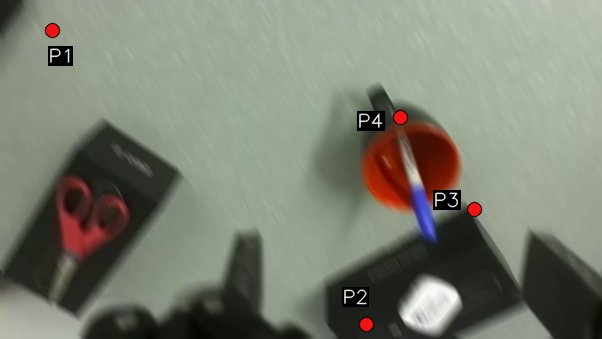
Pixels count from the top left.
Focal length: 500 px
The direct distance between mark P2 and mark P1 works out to forty-six centimetres.
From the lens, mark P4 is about forty-seven centimetres away.
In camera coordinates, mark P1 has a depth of fifty-one centimetres.
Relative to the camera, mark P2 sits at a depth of fifty-six centimetres.
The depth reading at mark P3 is fifty-eight centimetres.
